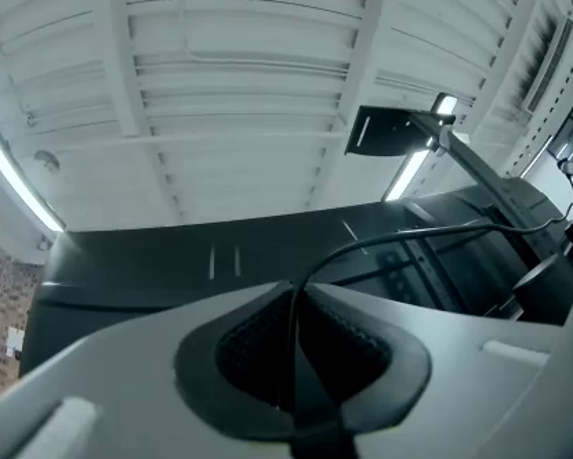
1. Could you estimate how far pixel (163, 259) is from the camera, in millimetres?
238
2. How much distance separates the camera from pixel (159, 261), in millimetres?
235
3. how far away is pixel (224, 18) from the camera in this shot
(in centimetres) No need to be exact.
74
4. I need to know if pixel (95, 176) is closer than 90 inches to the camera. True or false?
true
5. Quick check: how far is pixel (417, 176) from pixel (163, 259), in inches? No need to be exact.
119
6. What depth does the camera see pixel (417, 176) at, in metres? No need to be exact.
2.46
